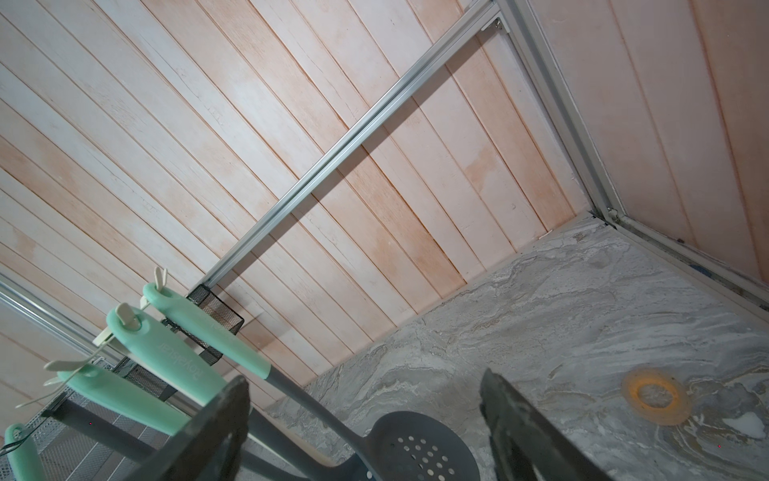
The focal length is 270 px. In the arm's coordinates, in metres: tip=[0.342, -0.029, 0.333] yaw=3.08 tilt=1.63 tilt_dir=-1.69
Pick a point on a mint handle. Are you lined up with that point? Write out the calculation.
Mint handle: at (166, 354)
Where the gripper would land if lowered vertically: below the image
Offset right in the image ≈ -0.134 m
Offset up in the image ≈ 0.067 m
Image right, in the arm's axes = (cos(yaw), sin(yaw)) = (cos(3.08), sin(3.08)) = (-0.998, 0.062)
Image up, in the arm's axes = (-sin(yaw), cos(yaw)) = (-0.062, -0.998)
Move = offset right × image right + offset up × image up = -0.134 × (-0.998, 0.062) + 0.067 × (-0.062, -0.998) = (0.130, -0.075) m
Target = tip + move = (0.342, -0.029) + (0.130, -0.075) = (0.472, -0.104) m
Length of the move = √(0.130² + (-0.075)²) = 0.150 m
Lined up (within 0.02 m)? 0.150 ≥ 0.02, so no
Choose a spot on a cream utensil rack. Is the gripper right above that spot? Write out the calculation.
Cream utensil rack: at (125, 313)
Where the gripper would land if lowered vertically: below the image
Offset right in the image ≈ -0.127 m
Offset up in the image ≈ 0.067 m
Image right, in the arm's axes = (cos(yaw), sin(yaw)) = (cos(3.08), sin(3.08)) = (-0.998, 0.062)
Image up, in the arm's axes = (-sin(yaw), cos(yaw)) = (-0.062, -0.998)
Move = offset right × image right + offset up × image up = -0.127 × (-0.998, 0.062) + 0.067 × (-0.062, -0.998) = (0.123, -0.075) m
Target = tip + move = (0.342, -0.029) + (0.123, -0.075) = (0.465, -0.104) m
Length of the move = √(0.123² + (-0.075)²) = 0.144 m
Lined up (within 0.02 m)? 0.144 ≥ 0.02, so no
